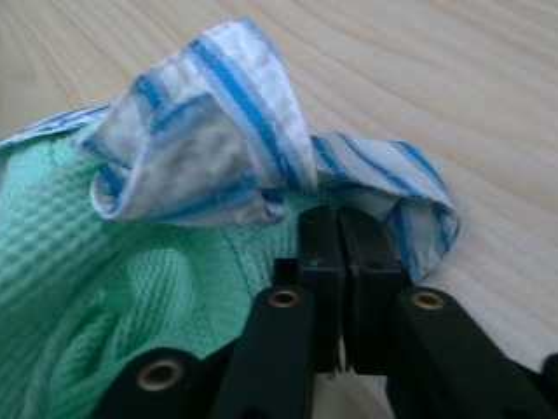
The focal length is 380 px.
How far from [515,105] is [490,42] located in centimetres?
3.2

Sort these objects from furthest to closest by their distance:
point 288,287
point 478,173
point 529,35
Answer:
point 529,35, point 478,173, point 288,287

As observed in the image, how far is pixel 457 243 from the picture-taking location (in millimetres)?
110

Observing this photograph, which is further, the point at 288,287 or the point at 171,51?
the point at 171,51

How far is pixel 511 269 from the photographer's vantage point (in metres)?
0.107

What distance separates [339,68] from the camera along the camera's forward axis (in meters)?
0.149

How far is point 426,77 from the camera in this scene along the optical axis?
0.142m

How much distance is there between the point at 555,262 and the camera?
0.347 feet

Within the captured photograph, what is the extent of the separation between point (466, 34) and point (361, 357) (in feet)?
0.454

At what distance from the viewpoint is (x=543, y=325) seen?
9.9 cm

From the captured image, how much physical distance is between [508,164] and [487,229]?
2.5cm

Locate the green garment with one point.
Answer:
(58,262)

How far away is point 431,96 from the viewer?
0.137m

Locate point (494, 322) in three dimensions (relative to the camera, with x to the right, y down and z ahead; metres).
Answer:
(0.059, 0.031, 0.102)

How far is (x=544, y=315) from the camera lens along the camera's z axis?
0.100 m

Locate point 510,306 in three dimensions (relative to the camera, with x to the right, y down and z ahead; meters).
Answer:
(0.065, 0.027, 0.103)

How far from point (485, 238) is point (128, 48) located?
0.165 metres

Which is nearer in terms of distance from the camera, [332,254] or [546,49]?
[332,254]
